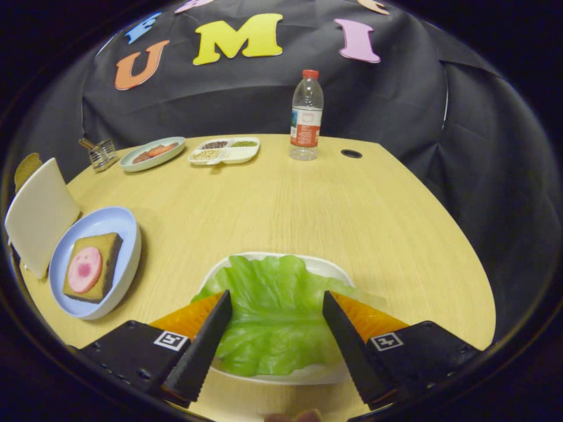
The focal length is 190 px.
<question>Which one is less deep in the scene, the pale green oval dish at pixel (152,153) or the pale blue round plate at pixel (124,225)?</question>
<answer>the pale blue round plate</answer>
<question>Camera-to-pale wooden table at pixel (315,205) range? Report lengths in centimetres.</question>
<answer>27.3 cm</answer>
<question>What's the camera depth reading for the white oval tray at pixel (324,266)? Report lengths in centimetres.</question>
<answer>17.8 cm</answer>
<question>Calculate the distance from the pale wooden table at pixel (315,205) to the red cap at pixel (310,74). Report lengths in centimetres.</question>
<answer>29.3 cm</answer>
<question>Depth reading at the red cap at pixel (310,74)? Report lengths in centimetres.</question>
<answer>26.5 cm</answer>
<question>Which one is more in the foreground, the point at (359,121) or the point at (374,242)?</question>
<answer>the point at (374,242)</answer>
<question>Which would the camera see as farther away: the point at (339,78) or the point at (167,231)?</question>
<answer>the point at (339,78)</answer>
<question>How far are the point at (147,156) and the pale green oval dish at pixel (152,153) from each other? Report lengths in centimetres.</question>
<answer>2.0 cm</answer>
